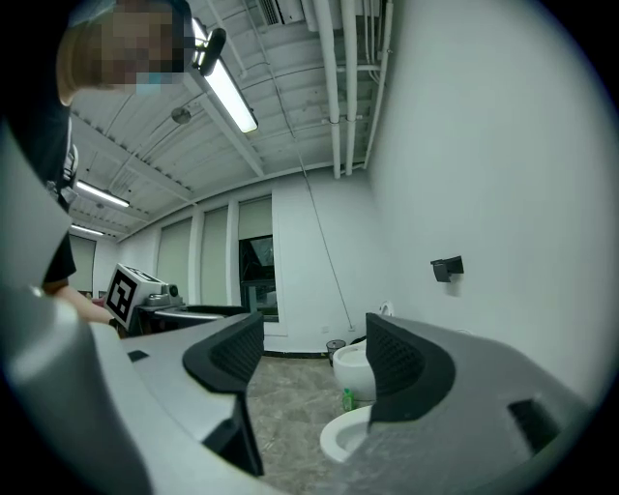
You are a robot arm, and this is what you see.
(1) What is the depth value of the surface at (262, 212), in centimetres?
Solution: The surface at (262, 212) sits about 247.5 cm away.
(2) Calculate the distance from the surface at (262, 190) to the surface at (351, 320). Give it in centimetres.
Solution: 241.8 cm or so.
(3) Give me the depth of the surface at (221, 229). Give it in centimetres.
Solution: Estimated at 251.2 cm.
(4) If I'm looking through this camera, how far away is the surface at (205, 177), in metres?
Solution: Somewhere near 2.156 m.
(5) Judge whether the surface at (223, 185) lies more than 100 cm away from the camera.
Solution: Yep.
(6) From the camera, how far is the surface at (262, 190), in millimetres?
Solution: That's 2380 mm.
